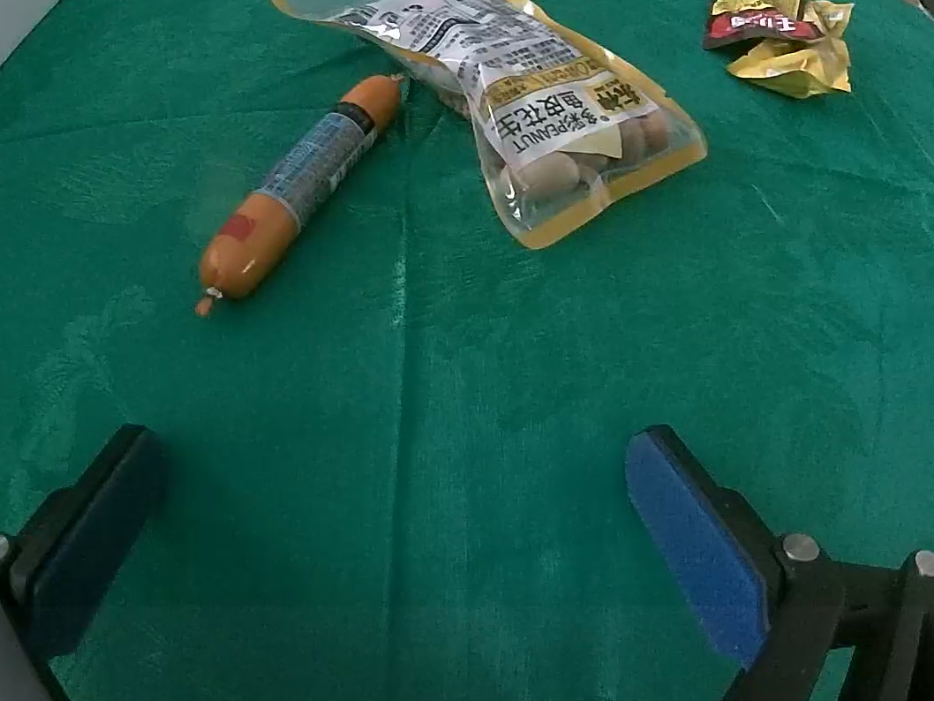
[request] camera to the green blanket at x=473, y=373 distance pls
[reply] Around 12.3 cm.
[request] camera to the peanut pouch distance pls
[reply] Around 14.9 cm.
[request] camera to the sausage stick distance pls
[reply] Around 13.9 cm.
